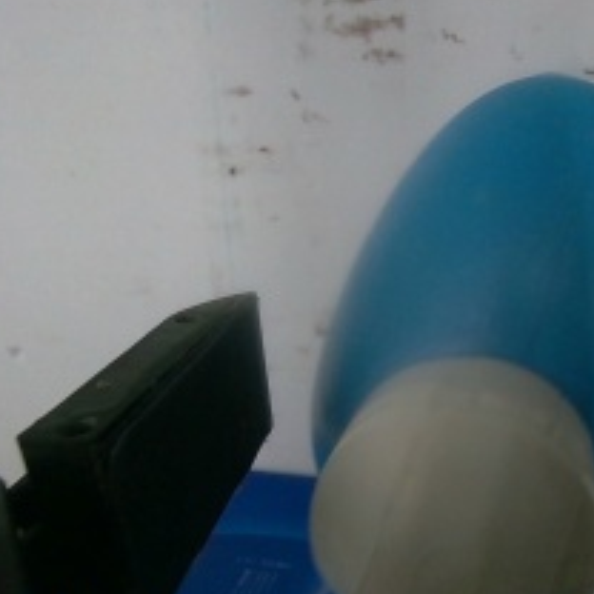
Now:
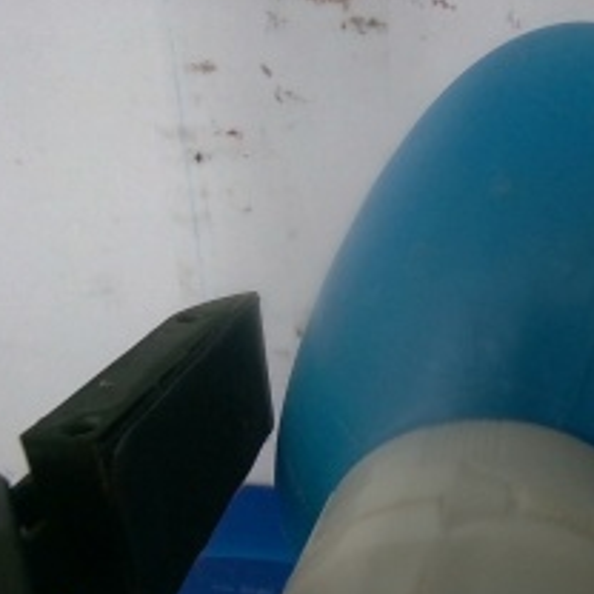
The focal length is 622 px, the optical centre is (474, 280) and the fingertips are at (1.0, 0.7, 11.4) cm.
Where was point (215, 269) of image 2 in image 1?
[244, 272]
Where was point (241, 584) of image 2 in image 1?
[262, 557]
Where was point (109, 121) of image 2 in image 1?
[154, 138]
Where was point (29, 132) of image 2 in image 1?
[83, 147]
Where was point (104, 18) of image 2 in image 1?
[153, 47]
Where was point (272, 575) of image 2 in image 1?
[290, 550]
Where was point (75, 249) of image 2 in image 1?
[118, 253]
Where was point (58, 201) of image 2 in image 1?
[105, 209]
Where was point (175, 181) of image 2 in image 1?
[211, 192]
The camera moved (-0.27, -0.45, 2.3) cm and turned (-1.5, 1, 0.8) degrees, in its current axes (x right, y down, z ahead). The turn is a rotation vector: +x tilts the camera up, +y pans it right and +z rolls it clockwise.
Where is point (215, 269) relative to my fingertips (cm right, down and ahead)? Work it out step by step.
In image 1: (244, 272)
Lens distortion: small
Without the rotation = (244, 272) rotated by (1.5, -1, -0.8) degrees = (231, 259)
Disparity in x = 231 - 215 = 16 px
Pixels from centre = 231 - 474 = -243 px
Depth = (focal length * move right - pixels from centre * move ahead) / disparity = (622 * (-0.27) - (-243) * 2.3) / 16 = (-167.94 - (-558.9)) / 16 = 390.96 / 16 = 24.4 cm
Right of the camera = (x - centre x) * depth / focal length = (215 - 474) * 24.4 / 622 = -10.2 cm
Down from the camera = (y - centre y) * depth / focal length = (269 - 280) * 24.4 / 622 = -0.4 cm
Offset = (right, down, depth) - fingertips = (-10.2, -0.4, 24.4) - (1.0, 0.7, 11.4) = (-11.2, -1.1, 13.0) cm
If I closed now, would that point be between the fingertips? no
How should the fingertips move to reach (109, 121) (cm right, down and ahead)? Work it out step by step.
In image 1: (154, 138)
Lens distortion: small
Without the rotation = (154, 138) rotated by (1.5, -1, -0.8) degrees = (136, 124)
Disparity in x = 136 - 109 = 27 px
Pixels from centre = 136 - 474 = -338 px
Depth = (focal length * move right - pixels from centre * move ahead) / disparity = (622 * (-0.27) - (-338) * 2.3) / 27 = (-167.94 - (-777.4)) / 27 = 609.46 / 27 = 22.6 cm
Right of the camera ~ -13.4 cm
Down from the camera ~ -5.9 cm
Offset = (right, down, depth) - fingertips = (-13.4, -5.9, 22.6) - (1.0, 0.7, 11.4) = (-14.4, -6.6, 11.2) cm
If I closed now, would that point be between the fingertips? no
